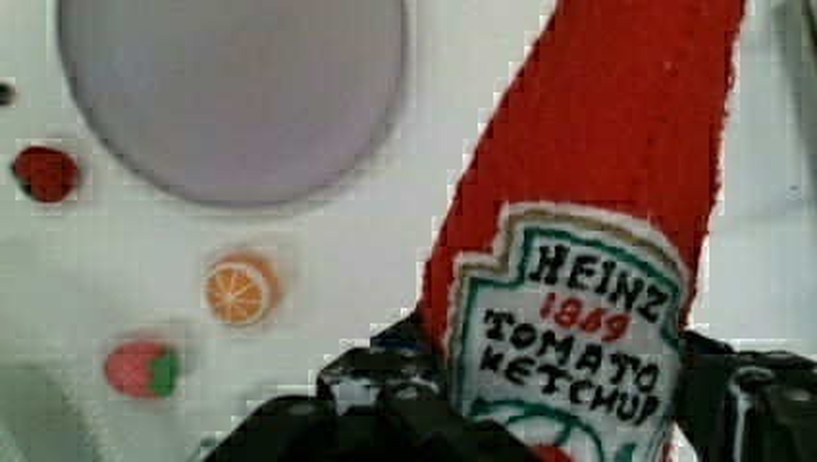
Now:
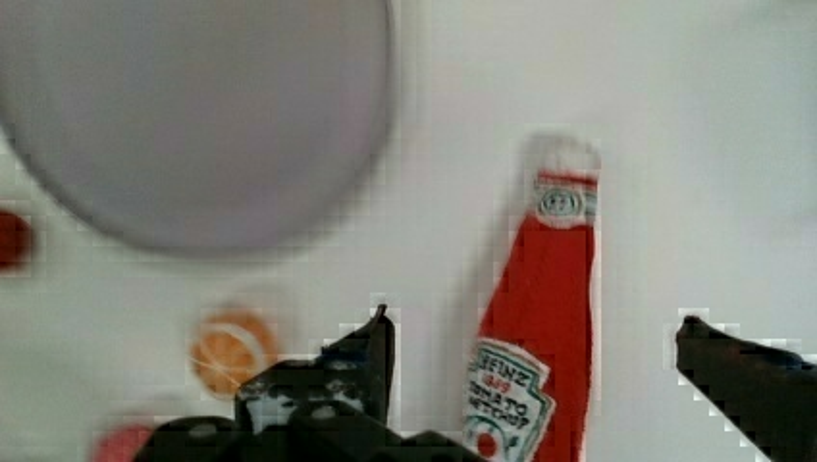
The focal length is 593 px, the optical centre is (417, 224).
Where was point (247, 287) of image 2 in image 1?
[258, 238]
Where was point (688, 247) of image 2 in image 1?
hidden
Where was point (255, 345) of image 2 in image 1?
[263, 282]
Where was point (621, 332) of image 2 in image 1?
hidden
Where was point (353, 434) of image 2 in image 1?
on the gripper
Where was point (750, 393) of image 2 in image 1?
on the gripper
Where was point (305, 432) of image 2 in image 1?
on the gripper
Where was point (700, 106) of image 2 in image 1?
hidden
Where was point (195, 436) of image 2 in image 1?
on the gripper
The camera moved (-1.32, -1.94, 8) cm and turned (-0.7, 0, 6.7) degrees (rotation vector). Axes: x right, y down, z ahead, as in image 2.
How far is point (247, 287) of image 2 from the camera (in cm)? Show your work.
Match in image 1: (258, 238)
Lens distortion: small
Without the rotation = (258, 238) rotated by (0.7, 0, -6.7) degrees = (260, 249)
Disparity in y = 249 − 287 = -38 px
Pixels from centre = 249 − 224 = 25 px
Depth = (focal length × move down − pixels from centre × move ahead) / disparity = (593 × (-1.94) − 25 × 8) / (-38) = (-1150.42 − 200) / (-38) = -1350.42 / (-38) = 35.5 cm
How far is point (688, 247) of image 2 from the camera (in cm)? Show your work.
Match in image 1: hidden, so can't triangulate
Estimated depth ≈ 35.1 cm
